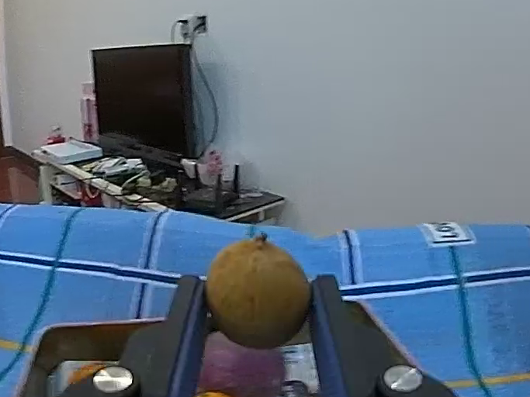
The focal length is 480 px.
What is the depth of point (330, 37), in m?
1.404
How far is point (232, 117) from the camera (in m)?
1.795
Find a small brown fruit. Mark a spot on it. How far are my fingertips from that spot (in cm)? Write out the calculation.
Where the fingertips would meet: at (256, 302), depth: about 12.9 cm
Small brown fruit: at (256, 284), depth: about 10.9 cm
Ahead = object depth - fingertip depth = 10.9 - 12.9 = -2.0 cm
Right of the fingertips: about 0.0 cm
Down from the fingertips: about -1.0 cm
Total distance = sqrt(ahead^2 + right^2 + down^2) = sqrt((-2.0)^2 + 0.0^2 + (-1.0)^2) = 2.2 cm
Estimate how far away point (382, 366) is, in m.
0.081
